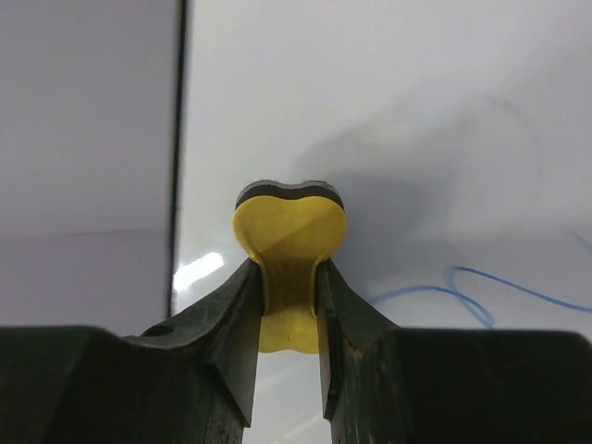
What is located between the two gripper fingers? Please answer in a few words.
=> A yellow object with a dark top
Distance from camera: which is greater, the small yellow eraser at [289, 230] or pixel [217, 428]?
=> small yellow eraser at [289, 230]
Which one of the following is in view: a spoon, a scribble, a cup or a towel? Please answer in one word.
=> Scribble
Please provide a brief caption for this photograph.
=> Gripper holding a yellow object near a marked white surface
